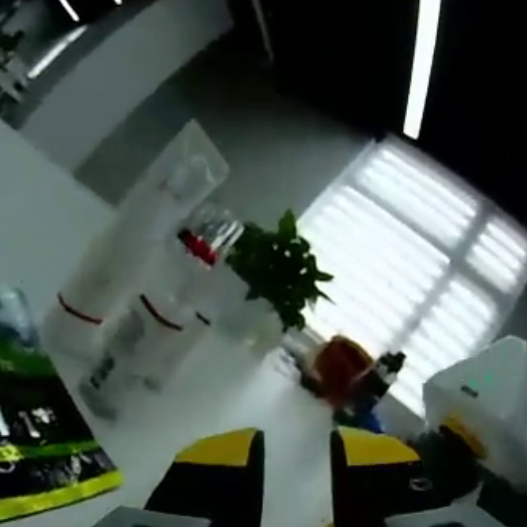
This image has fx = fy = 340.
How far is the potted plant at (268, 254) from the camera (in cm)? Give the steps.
Physical size ≈ 30.5 cm
Endpoints: (249, 223), (303, 311)
Size in the image = sqrt((303 - 249)^2 + (311 - 223)^2) = 103 px
Depth = focal length * physical size / size in the image = 340 * 30.5 / 103 = 100.7 cm
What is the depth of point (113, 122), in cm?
233.4
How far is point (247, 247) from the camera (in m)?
0.989
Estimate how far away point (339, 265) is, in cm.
245.0
